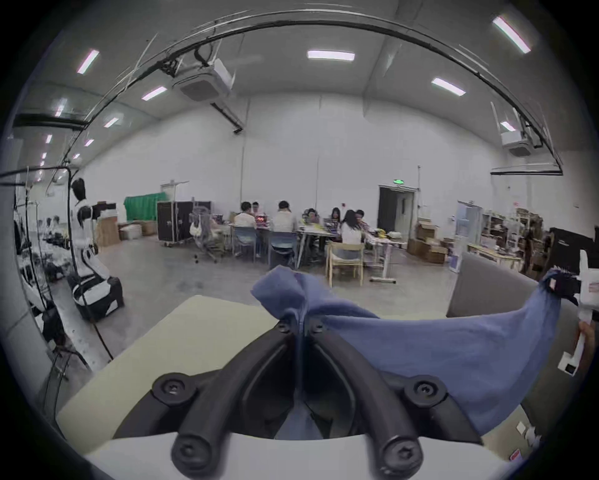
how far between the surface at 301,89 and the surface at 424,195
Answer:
5.79 metres
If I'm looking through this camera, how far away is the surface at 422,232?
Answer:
4.91 metres
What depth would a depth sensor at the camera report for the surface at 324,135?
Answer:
5.21 metres
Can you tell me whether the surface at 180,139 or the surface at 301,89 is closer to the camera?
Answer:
the surface at 301,89
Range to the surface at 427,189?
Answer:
5.22 metres
